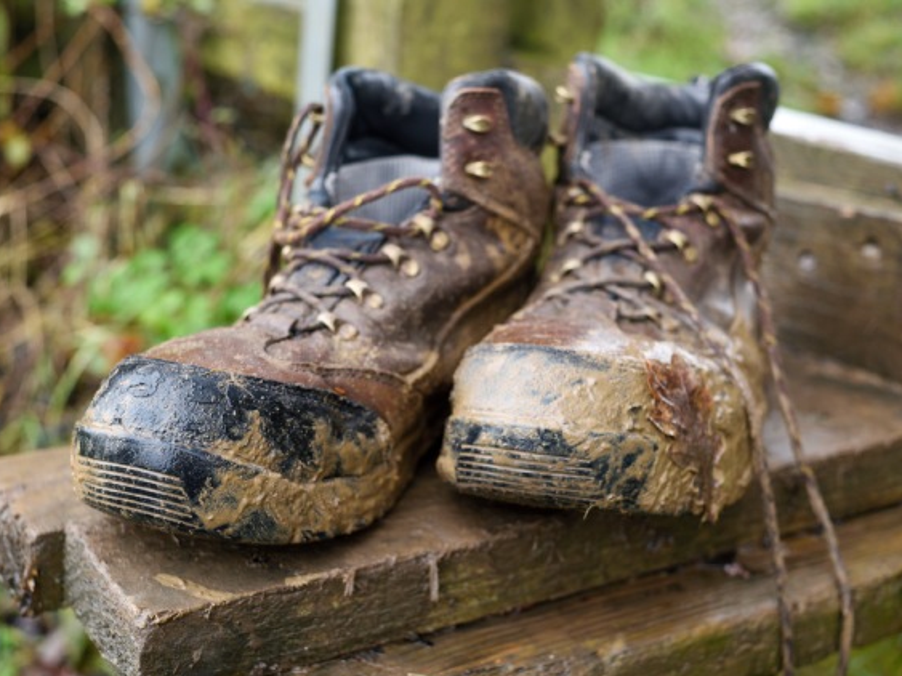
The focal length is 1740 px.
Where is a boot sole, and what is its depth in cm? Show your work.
Location: (236, 457)
Opposite edges: (76, 438), (406, 473)
Span in the image = √((406 − 76)² + (473 − 438)²) = 332 px
Physical span ≈ 10.8 cm
Depth = focal length × physical span / span in the image = 1740 × 10.8 / 332 = 56.6 cm
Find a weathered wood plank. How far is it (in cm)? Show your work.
Location: (24, 524)
Opposite edges: (20, 455), (32, 614)
Span in the image = √((32 − 20)² + (614 − 455)²) = 159 px
Physical span ≈ 5.9 cm
Depth = focal length × physical span / span in the image = 1740 × 5.9 / 159 = 64.6 cm
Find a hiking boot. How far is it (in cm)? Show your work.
Location: (335, 319)
Opposite edges: (165, 527), (531, 82)
Span in the image = √((531 − 165)² + (527 − 82)²) = 576 px
Physical span ≈ 20.8 cm
Depth = focal length × physical span / span in the image = 1740 × 20.8 / 576 = 62.8 cm
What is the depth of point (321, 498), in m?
0.58
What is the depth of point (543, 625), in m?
0.64
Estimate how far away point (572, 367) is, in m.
0.58
